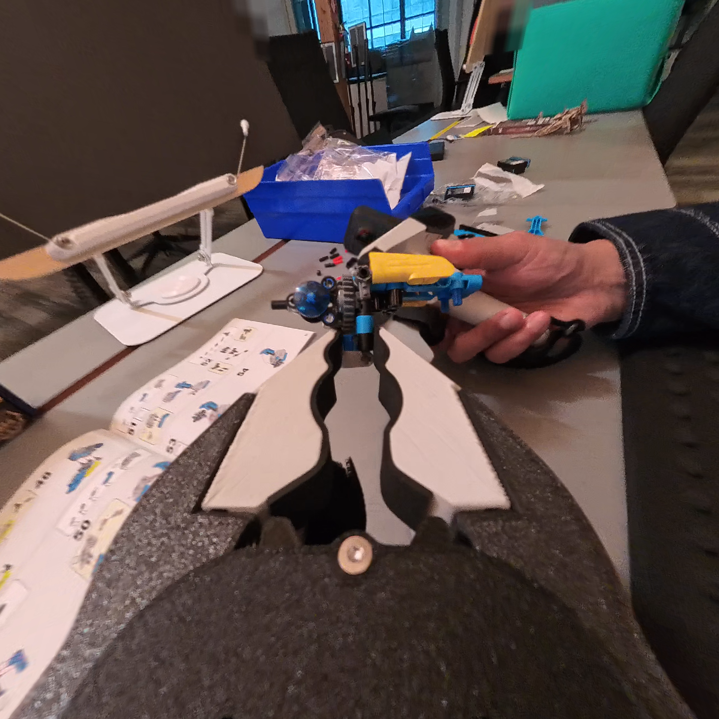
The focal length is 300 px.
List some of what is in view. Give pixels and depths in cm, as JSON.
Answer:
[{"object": "green board", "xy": [591, 58], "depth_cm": 88.3}, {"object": "open instruction booklet", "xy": [155, 408], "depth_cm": 28.2}, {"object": "grey table", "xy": [545, 428], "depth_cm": 23.0}]

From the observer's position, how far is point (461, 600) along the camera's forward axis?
0.05m

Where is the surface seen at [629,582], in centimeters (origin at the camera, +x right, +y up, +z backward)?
(14.4, -11.9, -16.1)

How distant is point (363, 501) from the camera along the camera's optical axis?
0.690 ft

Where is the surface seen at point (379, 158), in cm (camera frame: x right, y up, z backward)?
(3.5, 34.8, -52.1)

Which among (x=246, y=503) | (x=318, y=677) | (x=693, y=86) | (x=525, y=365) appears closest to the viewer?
(x=318, y=677)

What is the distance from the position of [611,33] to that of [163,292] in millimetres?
1336

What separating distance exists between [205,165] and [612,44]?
1209 millimetres

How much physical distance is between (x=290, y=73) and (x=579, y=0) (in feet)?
3.19

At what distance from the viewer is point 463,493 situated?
6.5 centimetres

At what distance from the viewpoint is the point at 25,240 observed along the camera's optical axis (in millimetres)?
279

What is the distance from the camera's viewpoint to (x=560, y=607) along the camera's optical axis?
0.150 ft

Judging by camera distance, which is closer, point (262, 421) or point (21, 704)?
point (262, 421)

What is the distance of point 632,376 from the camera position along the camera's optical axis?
0.24 meters

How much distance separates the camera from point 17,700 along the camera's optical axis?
0.517 ft

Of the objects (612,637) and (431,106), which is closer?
(612,637)

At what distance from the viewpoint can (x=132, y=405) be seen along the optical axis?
289 millimetres

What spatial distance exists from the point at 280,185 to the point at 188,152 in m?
0.15
